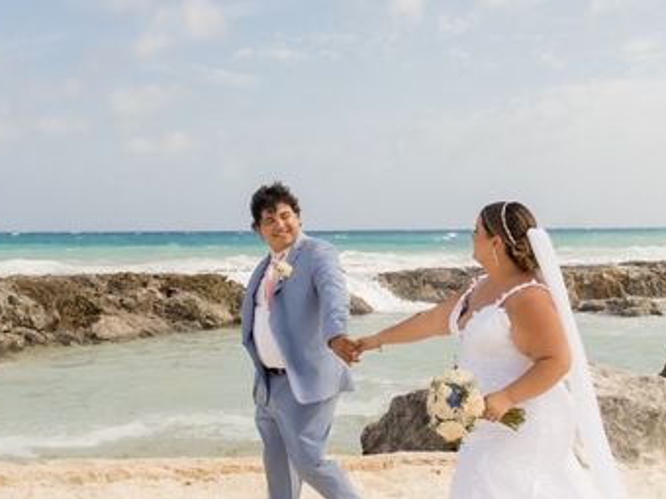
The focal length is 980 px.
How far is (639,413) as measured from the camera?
332 inches

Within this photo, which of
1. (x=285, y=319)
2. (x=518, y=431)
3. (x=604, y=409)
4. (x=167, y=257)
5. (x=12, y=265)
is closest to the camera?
(x=518, y=431)

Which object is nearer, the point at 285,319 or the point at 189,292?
the point at 285,319

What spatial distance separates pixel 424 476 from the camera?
293 inches

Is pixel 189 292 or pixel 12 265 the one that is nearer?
pixel 189 292

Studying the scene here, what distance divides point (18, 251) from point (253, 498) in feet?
187

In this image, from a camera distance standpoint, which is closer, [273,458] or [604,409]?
[273,458]

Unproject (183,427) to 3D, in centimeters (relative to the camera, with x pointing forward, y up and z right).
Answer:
(1088, -202, -169)

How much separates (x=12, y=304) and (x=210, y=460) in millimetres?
13120

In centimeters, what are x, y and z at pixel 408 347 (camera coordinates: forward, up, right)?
(1749, -175, 133)

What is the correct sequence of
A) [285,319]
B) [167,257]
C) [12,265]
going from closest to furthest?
[285,319] < [12,265] < [167,257]

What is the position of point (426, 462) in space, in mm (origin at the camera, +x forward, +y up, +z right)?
(7766, -1694, 731)

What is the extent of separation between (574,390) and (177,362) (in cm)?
1291

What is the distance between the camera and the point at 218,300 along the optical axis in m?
23.0

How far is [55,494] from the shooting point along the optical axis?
21.8ft

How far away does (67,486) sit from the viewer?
6.86m

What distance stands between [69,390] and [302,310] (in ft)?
31.0

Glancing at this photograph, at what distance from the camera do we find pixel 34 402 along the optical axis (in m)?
12.5

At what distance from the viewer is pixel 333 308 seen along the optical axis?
4.69 m

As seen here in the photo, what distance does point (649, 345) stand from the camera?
18767mm

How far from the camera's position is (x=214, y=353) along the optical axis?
57.0ft

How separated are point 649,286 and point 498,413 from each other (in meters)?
31.5

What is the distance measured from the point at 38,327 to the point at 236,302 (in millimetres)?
5437
